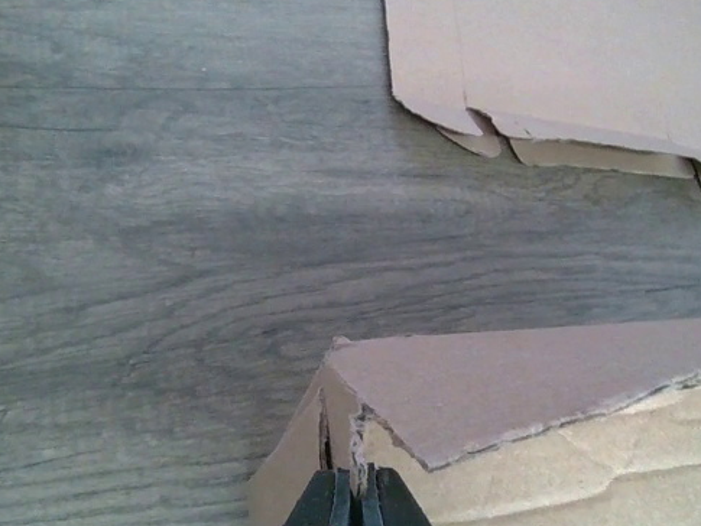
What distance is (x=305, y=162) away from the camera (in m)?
0.38

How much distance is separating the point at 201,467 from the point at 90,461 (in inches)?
2.08

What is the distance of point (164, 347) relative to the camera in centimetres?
30.1

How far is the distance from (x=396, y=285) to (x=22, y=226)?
216mm

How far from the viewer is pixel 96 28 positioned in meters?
0.38

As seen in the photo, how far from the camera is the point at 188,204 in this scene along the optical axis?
0.34 meters

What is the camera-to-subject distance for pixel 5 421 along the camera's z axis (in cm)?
26.6

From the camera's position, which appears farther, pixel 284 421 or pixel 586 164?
pixel 586 164

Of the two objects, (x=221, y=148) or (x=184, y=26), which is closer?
(x=221, y=148)

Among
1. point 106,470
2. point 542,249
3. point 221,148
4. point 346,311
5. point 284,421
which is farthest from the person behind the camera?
point 542,249

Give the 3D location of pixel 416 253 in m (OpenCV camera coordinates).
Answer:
(0.043, -0.006, 0.367)

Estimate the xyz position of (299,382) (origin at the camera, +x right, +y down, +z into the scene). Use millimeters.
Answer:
(-28, 66, 310)

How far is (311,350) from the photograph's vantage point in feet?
1.05

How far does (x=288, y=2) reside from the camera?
0.44 m

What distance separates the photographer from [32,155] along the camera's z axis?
13.01 inches

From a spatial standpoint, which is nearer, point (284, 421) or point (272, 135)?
point (284, 421)

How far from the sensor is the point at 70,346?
0.29 metres

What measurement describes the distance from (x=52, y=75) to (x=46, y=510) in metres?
0.26

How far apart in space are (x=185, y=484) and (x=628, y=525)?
198mm

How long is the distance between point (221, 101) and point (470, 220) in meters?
0.18

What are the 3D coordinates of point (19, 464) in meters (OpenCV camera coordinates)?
(-0.156, 0.095, 0.260)

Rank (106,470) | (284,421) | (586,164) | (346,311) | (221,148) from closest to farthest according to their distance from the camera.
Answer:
(106,470), (284,421), (346,311), (221,148), (586,164)

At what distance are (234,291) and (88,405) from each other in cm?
9.7
